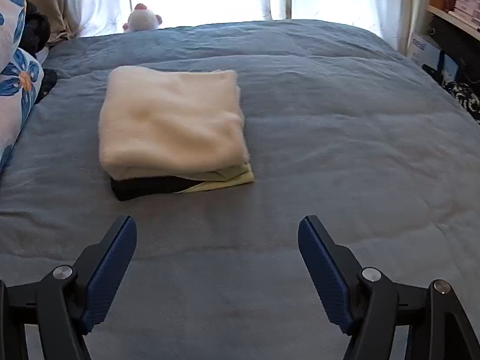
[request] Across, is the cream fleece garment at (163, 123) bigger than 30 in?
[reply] Nope.
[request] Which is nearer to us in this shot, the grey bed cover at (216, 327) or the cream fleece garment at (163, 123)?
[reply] The grey bed cover.
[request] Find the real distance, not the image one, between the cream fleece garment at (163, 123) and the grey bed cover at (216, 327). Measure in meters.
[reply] About 0.355 m.
